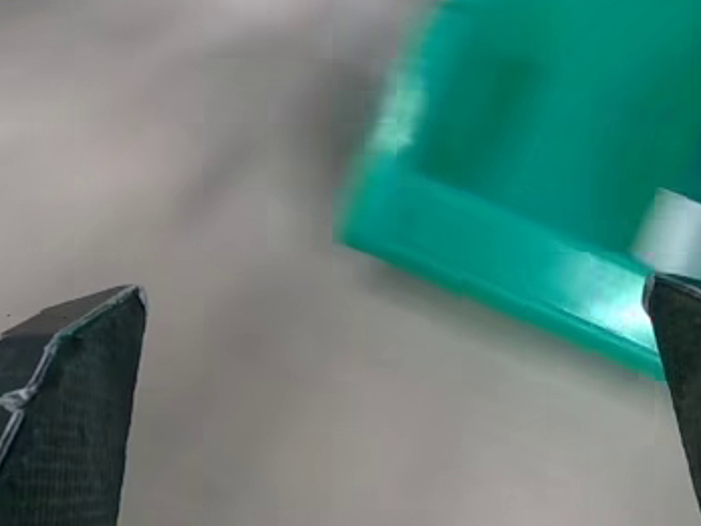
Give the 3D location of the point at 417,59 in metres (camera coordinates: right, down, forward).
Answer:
(0.018, -0.056, 0.216)

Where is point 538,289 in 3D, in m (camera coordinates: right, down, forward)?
(0.051, 0.007, 0.220)

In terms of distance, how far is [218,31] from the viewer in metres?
0.312

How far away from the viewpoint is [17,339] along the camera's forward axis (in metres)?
0.077

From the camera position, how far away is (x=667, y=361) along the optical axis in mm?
98

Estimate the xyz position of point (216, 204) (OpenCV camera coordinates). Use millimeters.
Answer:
(-43, -19, 254)

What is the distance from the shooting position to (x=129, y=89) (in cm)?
28.2

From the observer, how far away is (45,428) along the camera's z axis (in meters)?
0.070

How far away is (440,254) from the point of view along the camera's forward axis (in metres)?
0.221

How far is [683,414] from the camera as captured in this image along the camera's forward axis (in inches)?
3.71

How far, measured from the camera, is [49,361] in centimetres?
7.3

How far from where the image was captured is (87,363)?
3.16 inches
